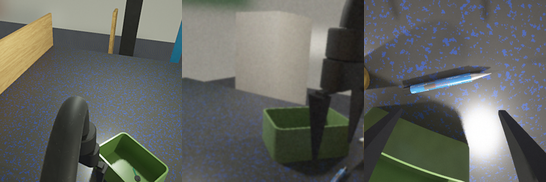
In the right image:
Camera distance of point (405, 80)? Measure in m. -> The depth is 0.232 metres.
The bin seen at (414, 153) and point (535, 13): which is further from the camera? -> The bin seen at (414, 153) is deeper.
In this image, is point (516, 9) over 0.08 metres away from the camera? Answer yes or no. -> yes
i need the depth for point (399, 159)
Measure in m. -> About 0.190 metres from the camera.
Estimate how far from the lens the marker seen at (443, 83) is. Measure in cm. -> The marker seen at (443, 83) sits about 21.6 centimetres away.
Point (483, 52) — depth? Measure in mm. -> I'd say 206 millimetres.
